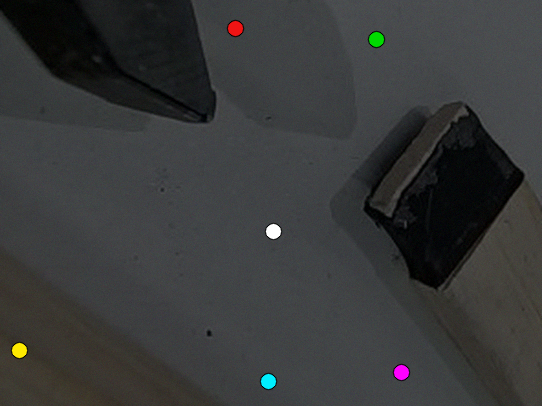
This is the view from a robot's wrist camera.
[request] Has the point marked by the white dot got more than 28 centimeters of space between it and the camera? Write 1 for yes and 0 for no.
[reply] 0
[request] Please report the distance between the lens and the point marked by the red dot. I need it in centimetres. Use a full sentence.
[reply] Seen from the camera, the point marked by the red dot lies at a depth of 12.0 centimeters.
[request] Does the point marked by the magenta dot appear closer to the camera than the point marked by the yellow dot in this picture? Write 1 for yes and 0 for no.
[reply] 0
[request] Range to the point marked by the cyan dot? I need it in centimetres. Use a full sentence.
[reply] The distance between the lens and the point marked by the cyan dot is 14.3 centimeters.
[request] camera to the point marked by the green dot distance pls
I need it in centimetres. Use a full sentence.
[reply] From where the picture was taken, the point marked by the green dot is about 12.9 centimeters away.
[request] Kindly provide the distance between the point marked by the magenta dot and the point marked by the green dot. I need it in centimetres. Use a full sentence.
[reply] From the point marked by the magenta dot to the point marked by the green dot it is 9.0 centimeters.
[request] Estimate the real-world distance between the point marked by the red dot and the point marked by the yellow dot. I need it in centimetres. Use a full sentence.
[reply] distance from the point marked by the red dot to the point marked by the yellow dot is roughly 7.0 centimeters
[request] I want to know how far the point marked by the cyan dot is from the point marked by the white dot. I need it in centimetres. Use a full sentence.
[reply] A straight line from the point marked by the cyan dot to the point marked by the white dot would be 3.7 centimeters long.
